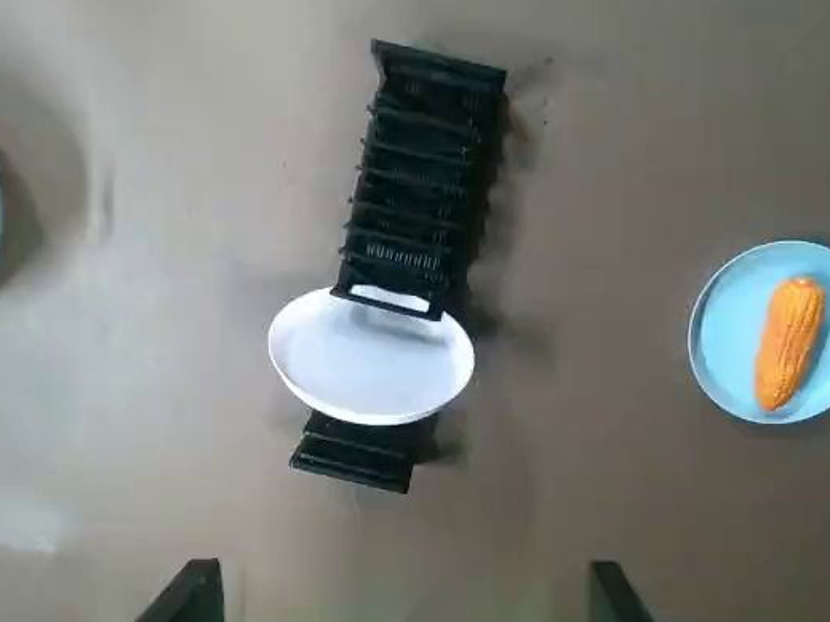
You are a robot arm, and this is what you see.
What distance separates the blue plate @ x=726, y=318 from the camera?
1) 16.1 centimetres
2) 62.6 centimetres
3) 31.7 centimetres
2
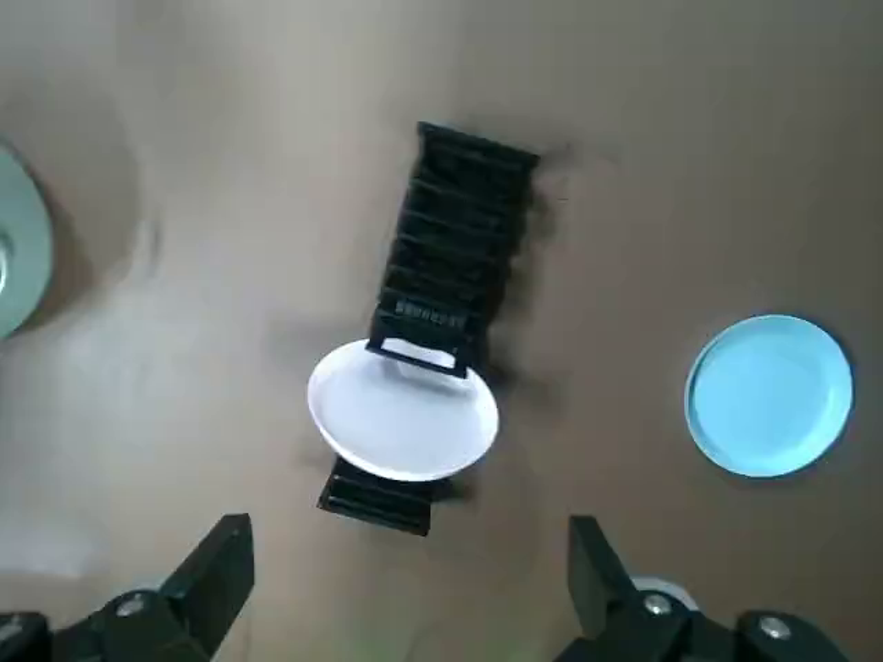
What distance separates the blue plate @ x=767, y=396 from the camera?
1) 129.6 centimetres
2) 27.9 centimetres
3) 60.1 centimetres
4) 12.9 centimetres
3
